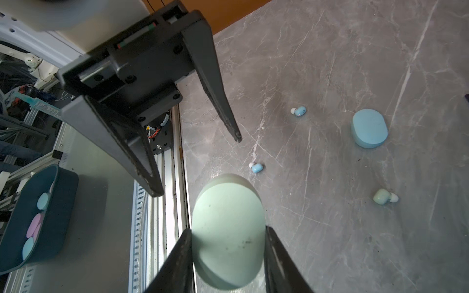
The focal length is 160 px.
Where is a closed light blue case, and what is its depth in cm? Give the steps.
Location: (369, 132)
Edge pixels: (364, 109), (374, 148)
Size in the image = sqrt((374 - 364)^2 + (148 - 109)^2) = 40 px
True size: about 6.2 cm
Depth = focal length * true size / size in the image = 160 * 6.2 / 40 = 24.8 cm
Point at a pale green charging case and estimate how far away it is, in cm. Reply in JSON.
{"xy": [229, 222], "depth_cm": 8.5}
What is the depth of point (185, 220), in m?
0.34
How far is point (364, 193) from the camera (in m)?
0.25
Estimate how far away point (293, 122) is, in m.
0.33
